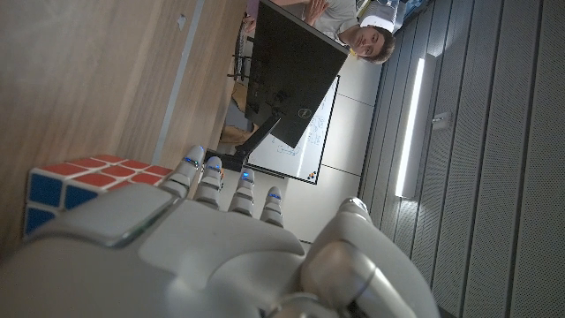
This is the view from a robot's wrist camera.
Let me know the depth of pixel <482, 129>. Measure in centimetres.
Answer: Looks like 129.5 centimetres.
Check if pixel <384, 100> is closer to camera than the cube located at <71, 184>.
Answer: nope
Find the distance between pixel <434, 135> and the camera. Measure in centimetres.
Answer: It's about 162.4 centimetres away.
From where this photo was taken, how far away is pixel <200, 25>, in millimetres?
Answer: Somewhere near 280 millimetres.
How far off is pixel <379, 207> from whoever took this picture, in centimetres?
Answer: Pixel <379, 207> sits about 201.3 centimetres away.
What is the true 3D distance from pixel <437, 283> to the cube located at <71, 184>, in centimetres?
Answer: Estimated: 188.4 centimetres.
